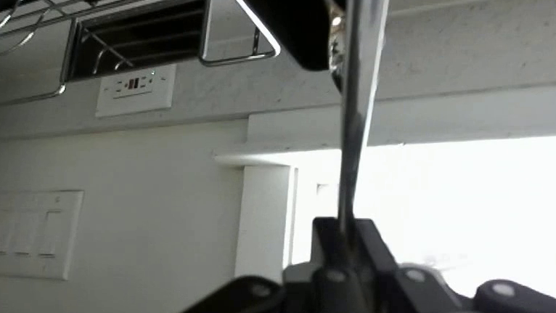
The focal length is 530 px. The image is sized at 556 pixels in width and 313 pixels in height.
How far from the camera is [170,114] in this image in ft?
2.26

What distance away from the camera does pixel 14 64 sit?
2.649 ft

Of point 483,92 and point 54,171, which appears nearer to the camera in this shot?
point 483,92

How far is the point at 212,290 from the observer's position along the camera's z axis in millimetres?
605

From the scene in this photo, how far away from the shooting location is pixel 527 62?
1.768 ft

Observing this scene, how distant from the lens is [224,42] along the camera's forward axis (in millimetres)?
410

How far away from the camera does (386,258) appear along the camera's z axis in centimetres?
13.8

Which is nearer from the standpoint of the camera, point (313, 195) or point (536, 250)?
point (536, 250)

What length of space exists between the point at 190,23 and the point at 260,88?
0.569 ft

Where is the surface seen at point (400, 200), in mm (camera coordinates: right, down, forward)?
(130, 47, 579)

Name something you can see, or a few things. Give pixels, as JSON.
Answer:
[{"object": "fork handle", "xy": [365, 38]}]

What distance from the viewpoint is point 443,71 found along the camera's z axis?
56.7 cm

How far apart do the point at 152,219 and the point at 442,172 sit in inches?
13.77

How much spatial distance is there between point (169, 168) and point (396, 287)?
22.79 inches

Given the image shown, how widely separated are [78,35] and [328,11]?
0.30 meters

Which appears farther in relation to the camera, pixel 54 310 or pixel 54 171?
pixel 54 171

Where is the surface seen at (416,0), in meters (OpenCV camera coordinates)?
(0.146, -0.165, 0.590)

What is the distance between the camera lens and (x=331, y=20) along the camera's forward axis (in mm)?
326
